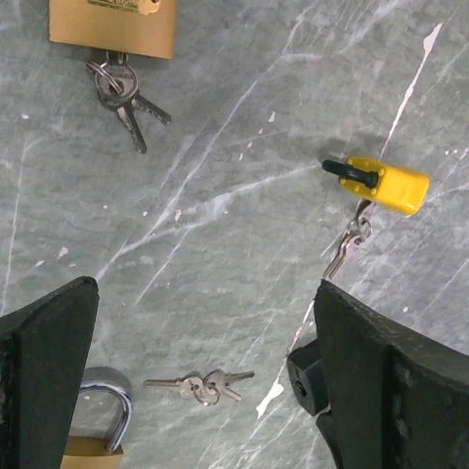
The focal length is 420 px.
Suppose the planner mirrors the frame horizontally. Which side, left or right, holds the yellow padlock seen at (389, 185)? left
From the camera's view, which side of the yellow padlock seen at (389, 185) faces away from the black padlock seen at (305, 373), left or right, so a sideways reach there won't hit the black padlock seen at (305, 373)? right
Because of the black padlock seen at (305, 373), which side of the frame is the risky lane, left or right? right
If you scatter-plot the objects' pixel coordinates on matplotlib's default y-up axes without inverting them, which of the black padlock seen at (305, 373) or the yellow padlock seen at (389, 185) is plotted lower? the yellow padlock
